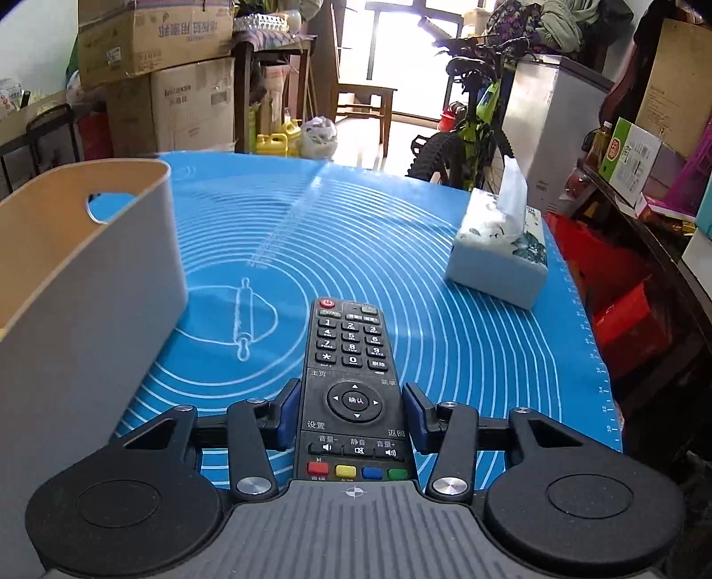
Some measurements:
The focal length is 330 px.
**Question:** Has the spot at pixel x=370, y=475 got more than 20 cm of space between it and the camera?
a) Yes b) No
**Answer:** b

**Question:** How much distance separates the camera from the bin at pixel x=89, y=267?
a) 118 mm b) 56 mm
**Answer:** a

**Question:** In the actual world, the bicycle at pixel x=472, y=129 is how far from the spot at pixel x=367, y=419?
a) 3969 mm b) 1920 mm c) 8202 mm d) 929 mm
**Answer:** d

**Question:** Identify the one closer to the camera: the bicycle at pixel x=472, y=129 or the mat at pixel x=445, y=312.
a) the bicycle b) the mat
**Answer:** b

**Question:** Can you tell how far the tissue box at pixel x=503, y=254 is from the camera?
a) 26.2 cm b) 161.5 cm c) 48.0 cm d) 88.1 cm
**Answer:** a

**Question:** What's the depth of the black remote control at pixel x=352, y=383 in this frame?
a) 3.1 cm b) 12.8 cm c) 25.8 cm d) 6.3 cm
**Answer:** b

